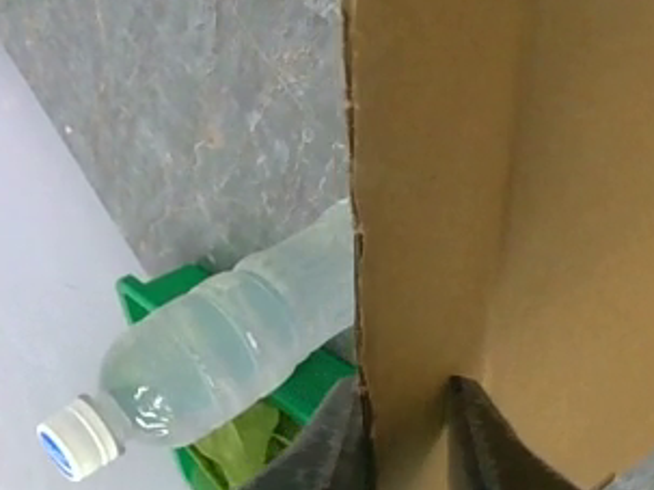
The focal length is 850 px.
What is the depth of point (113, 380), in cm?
37.2
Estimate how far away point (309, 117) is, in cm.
47.7
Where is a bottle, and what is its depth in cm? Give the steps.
Location: (214, 350)
Edge pixels: (179, 298), (246, 407)
Span in the image = sqrt((246 - 179)**2 + (407 - 298)**2) = 128 px
Actual span ~ 6.0 cm
Depth = focal length * actual span / span in the image = 850 * 6.0 / 128 = 39.8 cm
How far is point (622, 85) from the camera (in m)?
0.167
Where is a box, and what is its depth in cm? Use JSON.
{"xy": [583, 117], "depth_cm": 16.1}
